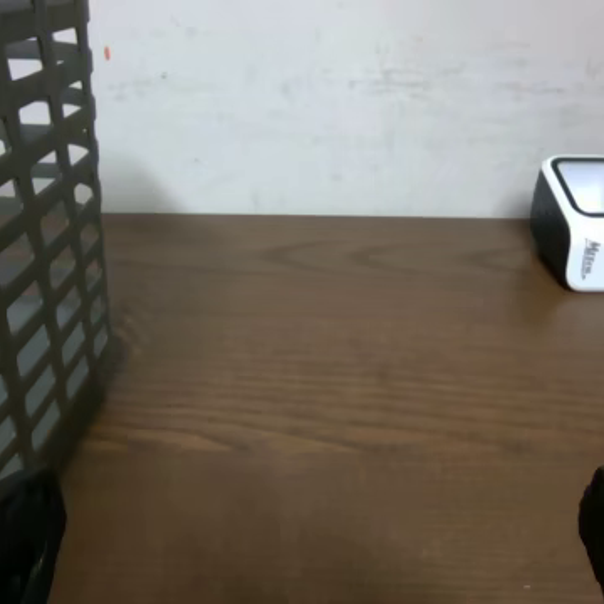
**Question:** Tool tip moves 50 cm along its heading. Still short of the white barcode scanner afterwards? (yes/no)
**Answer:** No

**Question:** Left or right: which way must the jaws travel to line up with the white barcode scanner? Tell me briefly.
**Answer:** Relative to the gripper, the white barcode scanner is on the right.

